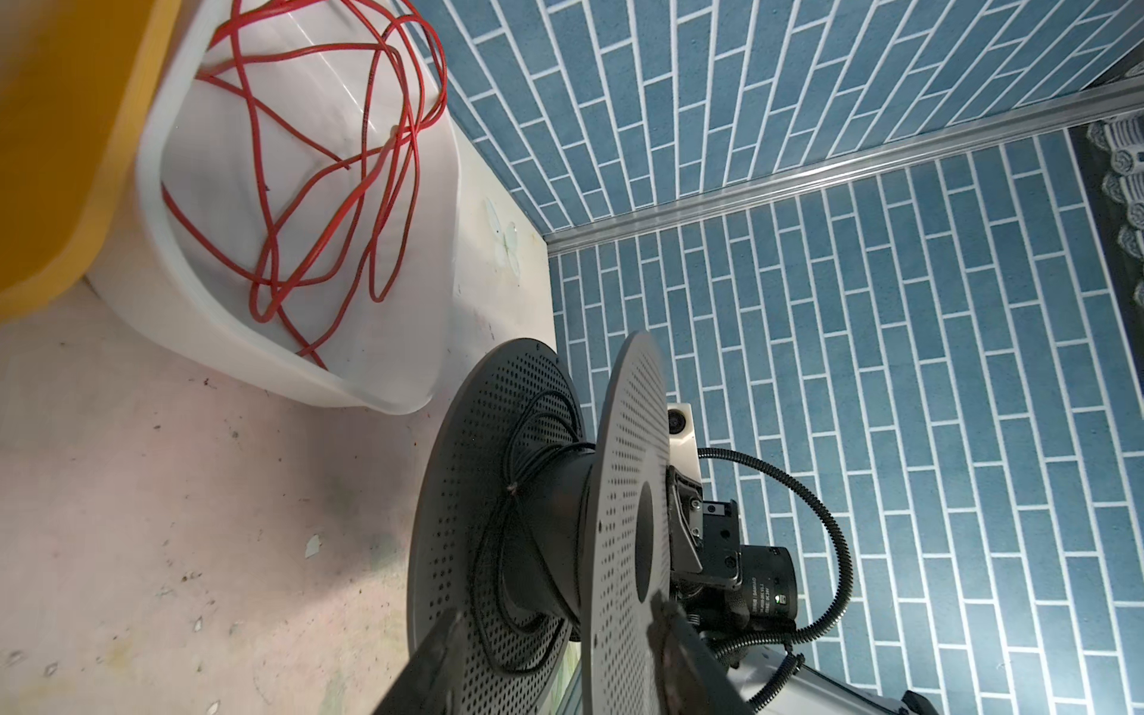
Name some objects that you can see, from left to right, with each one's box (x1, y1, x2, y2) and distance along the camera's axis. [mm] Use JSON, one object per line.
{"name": "white plastic bin", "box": [88, 0, 460, 414], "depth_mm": 269}
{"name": "red cable", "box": [162, 0, 447, 368], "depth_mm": 220}

